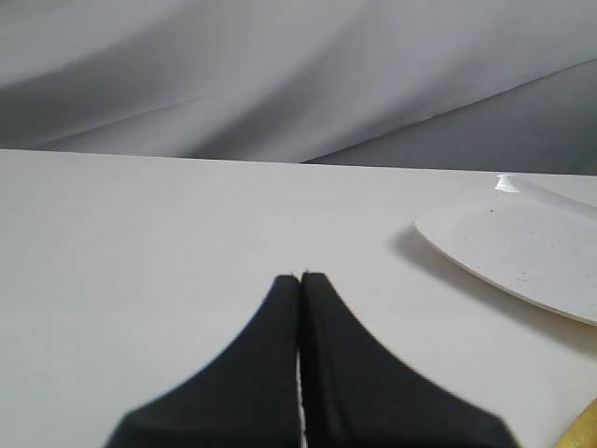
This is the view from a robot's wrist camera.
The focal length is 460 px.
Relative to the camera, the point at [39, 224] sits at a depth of 46.5 cm.
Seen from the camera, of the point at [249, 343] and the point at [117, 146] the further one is the point at [117, 146].
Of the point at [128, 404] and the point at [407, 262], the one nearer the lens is the point at [128, 404].
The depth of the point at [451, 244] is 46.4 cm.
